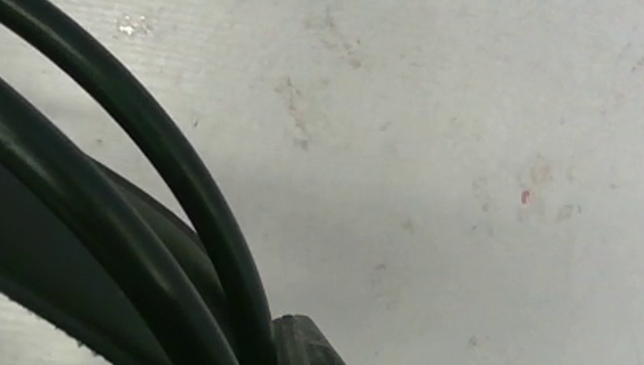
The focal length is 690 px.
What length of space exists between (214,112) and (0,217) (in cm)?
19.5

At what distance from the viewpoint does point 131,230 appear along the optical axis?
0.082m

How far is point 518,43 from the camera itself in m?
0.298

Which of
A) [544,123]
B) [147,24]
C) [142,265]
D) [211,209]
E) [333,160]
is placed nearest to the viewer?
[142,265]

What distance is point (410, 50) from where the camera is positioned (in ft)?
0.942

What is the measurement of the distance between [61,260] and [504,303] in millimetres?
255

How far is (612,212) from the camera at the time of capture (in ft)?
1.031

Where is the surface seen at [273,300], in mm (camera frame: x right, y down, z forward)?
(-20, 49, 282)

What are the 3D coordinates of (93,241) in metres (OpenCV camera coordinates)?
(-0.027, 0.007, 0.079)

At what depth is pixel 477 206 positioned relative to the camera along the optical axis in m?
0.299

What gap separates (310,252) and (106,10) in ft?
0.403

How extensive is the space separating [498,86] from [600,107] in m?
0.048

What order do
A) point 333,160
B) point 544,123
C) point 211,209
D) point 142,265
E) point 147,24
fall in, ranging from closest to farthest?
point 142,265 → point 211,209 → point 147,24 → point 333,160 → point 544,123

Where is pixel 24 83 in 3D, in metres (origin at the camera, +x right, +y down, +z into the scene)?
(-0.111, -0.037, 0.253)

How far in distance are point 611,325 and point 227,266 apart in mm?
264

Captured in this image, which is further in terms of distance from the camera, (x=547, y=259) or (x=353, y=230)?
(x=547, y=259)

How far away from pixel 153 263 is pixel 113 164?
0.624ft

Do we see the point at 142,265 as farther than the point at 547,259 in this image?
No

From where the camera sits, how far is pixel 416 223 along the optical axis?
293mm

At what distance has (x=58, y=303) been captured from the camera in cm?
8.0

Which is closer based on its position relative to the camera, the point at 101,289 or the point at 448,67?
the point at 101,289

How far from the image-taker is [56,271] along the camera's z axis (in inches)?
3.15

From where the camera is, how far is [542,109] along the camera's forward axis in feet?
0.993
